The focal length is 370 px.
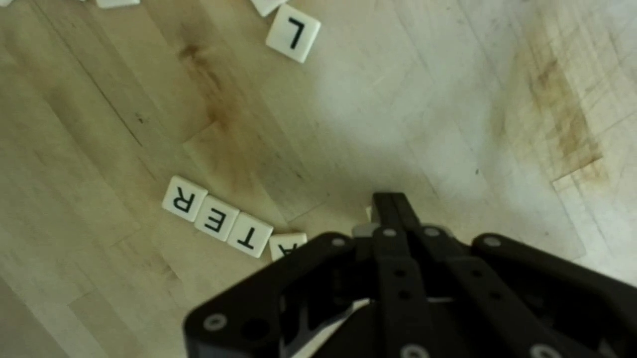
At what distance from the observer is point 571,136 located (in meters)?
0.16

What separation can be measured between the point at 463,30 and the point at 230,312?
0.14 metres

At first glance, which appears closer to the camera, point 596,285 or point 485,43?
point 596,285

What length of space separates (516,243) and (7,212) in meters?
0.25

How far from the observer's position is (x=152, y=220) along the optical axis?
7.57 inches

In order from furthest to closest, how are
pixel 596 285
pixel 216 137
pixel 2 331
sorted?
pixel 2 331 → pixel 216 137 → pixel 596 285

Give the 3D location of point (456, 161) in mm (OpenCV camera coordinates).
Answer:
(62, -9, 168)

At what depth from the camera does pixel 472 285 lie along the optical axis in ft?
0.30

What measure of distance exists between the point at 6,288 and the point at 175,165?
0.14 meters

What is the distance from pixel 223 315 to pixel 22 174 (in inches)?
6.90

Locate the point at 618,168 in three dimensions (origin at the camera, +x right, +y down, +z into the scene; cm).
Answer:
(13.1, -0.5, 16.1)

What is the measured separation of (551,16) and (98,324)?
10.93 inches

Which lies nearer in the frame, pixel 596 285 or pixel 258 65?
pixel 596 285

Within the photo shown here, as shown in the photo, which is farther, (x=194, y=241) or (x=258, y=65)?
(x=194, y=241)

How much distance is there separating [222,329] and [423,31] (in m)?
0.14

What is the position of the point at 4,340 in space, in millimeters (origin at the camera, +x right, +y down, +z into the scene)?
(-194, 98, 224)

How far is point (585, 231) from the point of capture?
16.9 centimetres

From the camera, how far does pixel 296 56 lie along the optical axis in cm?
16.0

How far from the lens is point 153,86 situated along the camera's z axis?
0.571ft

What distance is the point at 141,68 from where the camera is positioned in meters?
0.17

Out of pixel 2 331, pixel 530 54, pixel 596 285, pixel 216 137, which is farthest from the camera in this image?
pixel 2 331

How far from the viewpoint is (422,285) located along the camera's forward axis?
0.09 meters

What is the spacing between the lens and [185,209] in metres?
0.18
